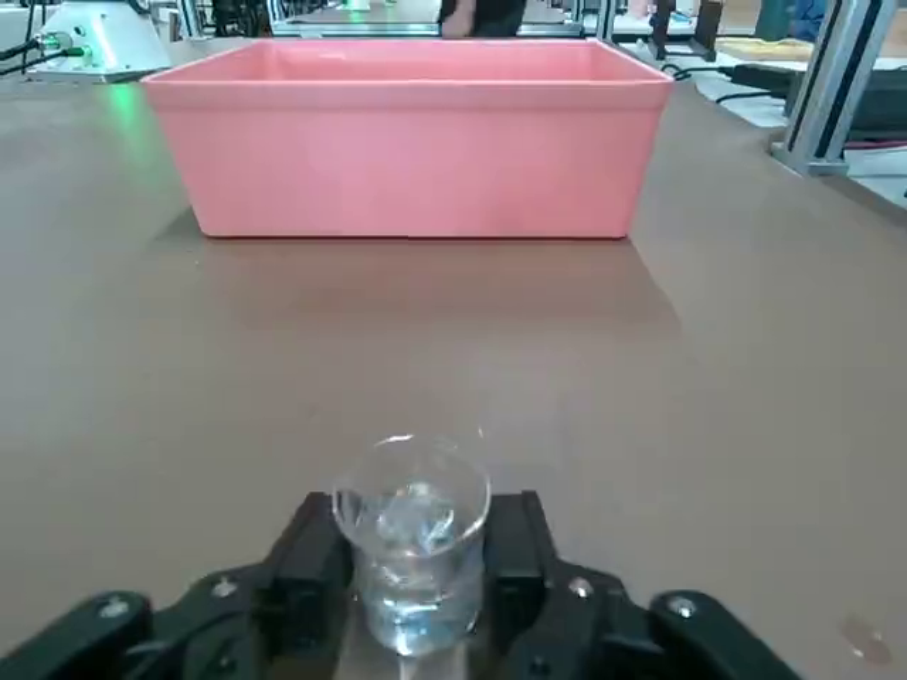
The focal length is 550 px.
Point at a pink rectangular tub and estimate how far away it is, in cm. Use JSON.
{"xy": [411, 156], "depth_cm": 34.2}
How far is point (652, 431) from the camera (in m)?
0.225
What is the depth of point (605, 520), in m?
0.188
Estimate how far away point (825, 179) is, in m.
0.505
